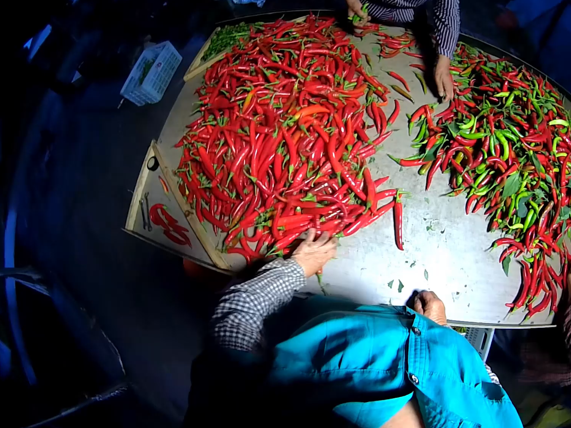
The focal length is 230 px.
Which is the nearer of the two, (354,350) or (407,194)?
(354,350)

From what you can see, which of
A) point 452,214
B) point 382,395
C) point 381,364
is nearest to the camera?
point 382,395

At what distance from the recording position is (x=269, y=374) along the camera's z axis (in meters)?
0.201

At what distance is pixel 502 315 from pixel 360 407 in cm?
67.2

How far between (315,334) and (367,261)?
373 mm

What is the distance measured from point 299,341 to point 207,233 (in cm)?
53.9

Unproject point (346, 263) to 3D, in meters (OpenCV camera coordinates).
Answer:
(0.162, 0.133, 0.606)

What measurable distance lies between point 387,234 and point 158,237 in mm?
772

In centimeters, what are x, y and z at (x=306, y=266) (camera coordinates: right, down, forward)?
(4.8, 12.2, 53.4)

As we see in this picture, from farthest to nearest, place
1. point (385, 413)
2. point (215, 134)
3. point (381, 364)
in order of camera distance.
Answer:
point (215, 134), point (381, 364), point (385, 413)

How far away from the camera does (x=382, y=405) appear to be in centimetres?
13.0

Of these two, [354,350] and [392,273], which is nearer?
[354,350]

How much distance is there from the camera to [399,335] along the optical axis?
0.229m

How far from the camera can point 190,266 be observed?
41.30 inches

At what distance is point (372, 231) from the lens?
60.2cm

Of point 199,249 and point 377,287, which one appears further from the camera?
point 199,249

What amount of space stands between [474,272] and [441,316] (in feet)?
0.650

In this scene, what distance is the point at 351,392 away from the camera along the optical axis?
160mm

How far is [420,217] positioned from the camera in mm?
570

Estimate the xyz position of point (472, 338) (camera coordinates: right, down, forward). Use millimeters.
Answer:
(1023, 707, 843)

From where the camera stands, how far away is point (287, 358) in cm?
22.6

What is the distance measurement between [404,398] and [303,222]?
488 mm

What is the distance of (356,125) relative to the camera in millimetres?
638
